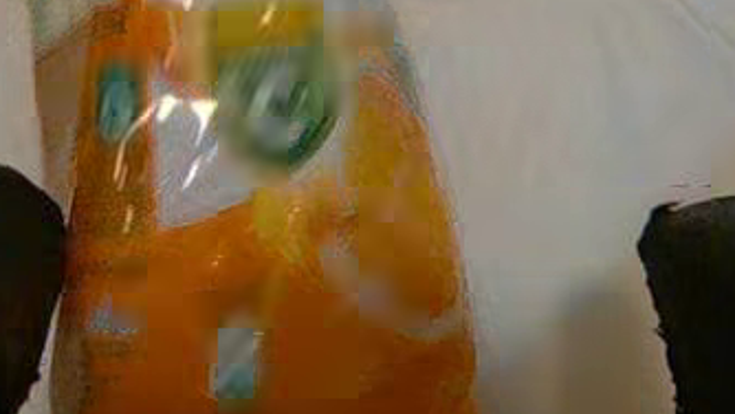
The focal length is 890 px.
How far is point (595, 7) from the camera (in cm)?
15.5
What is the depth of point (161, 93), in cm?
9.6
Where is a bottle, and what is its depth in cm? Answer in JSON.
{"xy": [267, 351], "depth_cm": 9.1}
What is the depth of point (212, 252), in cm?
9.0
